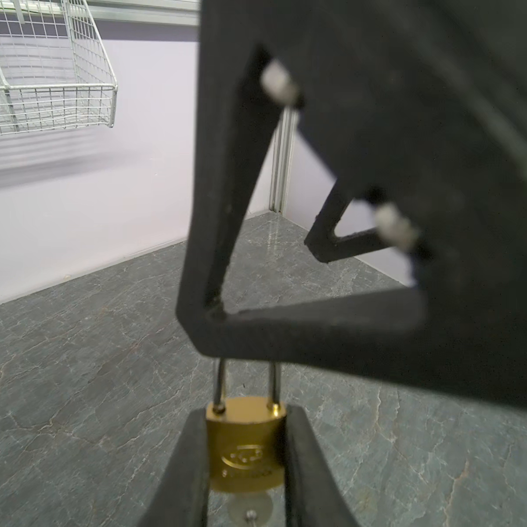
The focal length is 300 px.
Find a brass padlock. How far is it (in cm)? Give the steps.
Pixel: (245, 421)
Endpoints: (207, 425), (283, 427)
Size in pixels = √((283 − 207)² + (427 − 425)²) = 76 px
Actual size ≈ 2.2 cm
Depth = focal length × actual size ÷ size in pixels = 300 × 2.2 ÷ 76 = 8.7 cm
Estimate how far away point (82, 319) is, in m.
0.466
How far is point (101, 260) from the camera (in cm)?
58.9
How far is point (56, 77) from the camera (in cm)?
43.0
